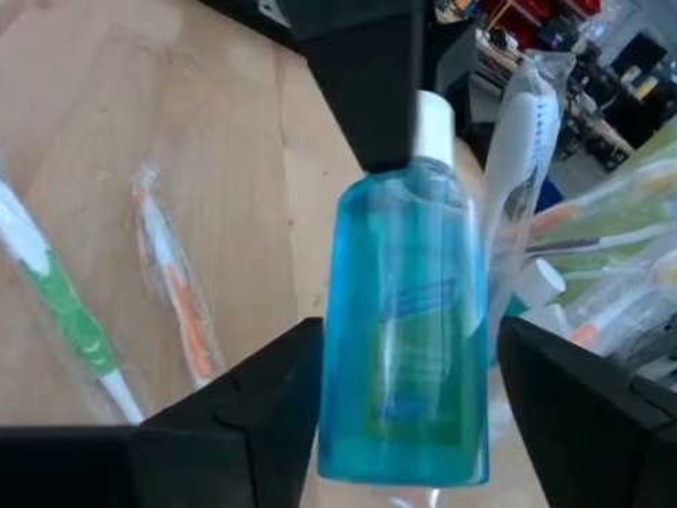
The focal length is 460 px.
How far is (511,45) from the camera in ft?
7.678

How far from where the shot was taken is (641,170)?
27.2 centimetres

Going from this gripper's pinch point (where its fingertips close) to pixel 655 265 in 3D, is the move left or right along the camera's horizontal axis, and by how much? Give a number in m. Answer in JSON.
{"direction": "right", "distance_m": 0.131}

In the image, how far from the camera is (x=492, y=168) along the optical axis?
149 millimetres

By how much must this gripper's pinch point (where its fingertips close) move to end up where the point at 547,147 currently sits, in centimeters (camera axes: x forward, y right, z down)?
(3.0, 4.8, -5.2)

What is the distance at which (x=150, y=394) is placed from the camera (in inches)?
7.48

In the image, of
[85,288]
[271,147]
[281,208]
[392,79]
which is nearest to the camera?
[392,79]

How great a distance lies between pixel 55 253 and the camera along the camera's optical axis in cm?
21.0

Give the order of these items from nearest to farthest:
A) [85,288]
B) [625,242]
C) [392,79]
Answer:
1. [392,79]
2. [85,288]
3. [625,242]

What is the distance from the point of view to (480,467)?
3.41 inches

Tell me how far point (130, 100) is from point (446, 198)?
281 mm

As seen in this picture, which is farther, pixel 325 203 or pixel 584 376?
pixel 325 203

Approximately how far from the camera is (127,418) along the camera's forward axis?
0.179 m

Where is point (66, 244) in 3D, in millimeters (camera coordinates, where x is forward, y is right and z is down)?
(217, -125, -4)

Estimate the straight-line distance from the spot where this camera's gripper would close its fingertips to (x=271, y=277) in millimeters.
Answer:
172

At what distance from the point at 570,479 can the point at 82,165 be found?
0.265 m

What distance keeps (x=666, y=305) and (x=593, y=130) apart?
2881 mm

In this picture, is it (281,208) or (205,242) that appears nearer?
(205,242)

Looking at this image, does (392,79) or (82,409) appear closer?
(392,79)

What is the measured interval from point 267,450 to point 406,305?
40 mm

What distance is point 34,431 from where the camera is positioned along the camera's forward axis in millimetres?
37

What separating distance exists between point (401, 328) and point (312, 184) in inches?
11.09

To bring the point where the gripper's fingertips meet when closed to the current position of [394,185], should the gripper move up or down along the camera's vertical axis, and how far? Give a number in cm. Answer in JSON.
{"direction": "up", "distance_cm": 3.4}

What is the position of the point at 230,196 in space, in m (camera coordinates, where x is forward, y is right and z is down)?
(0.299, -0.069, -0.037)

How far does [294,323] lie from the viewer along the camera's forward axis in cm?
25.5

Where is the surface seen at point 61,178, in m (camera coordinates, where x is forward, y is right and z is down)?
(0.240, -0.141, -0.038)

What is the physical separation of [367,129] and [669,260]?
17.5 centimetres
